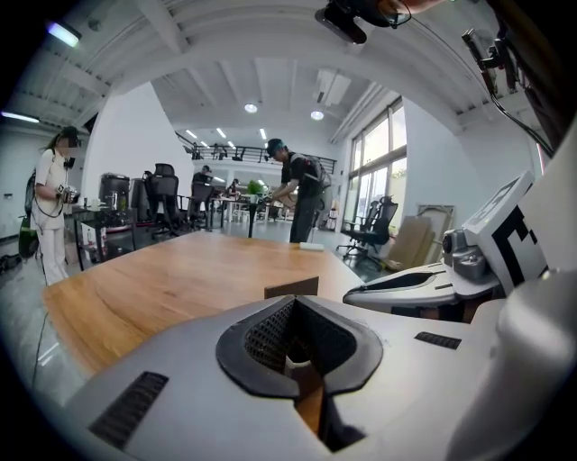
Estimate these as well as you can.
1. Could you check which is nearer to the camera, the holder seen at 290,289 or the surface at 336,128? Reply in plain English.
The holder seen at 290,289 is nearer.
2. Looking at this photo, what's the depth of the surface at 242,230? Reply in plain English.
Roughly 3.37 metres from the viewpoint.
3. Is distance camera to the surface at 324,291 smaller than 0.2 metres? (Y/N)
N.
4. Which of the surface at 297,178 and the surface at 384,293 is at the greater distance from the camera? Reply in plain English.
I'd go with the surface at 297,178.
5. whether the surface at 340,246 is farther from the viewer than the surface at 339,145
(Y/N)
N.
